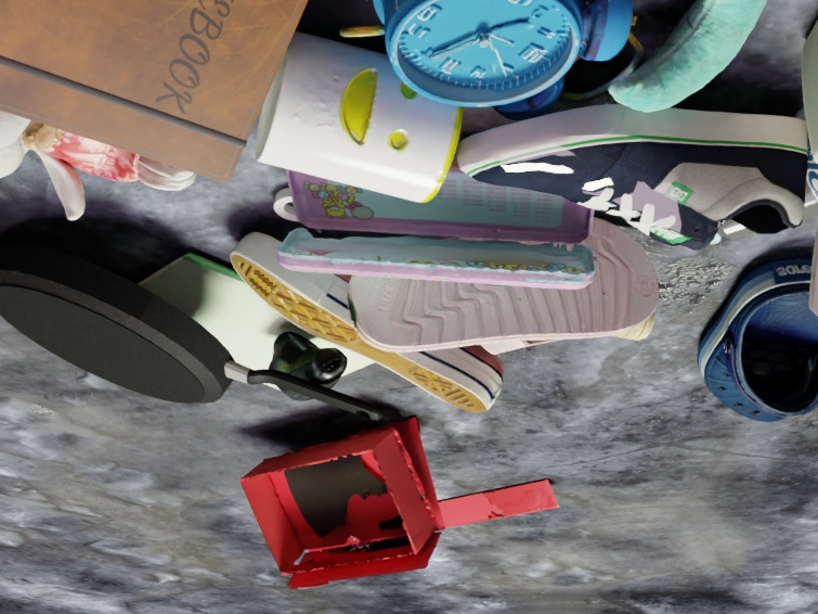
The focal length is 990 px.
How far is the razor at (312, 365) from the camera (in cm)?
87.2
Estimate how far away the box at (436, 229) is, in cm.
68.2
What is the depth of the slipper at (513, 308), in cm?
75.4
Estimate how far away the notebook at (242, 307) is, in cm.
93.7
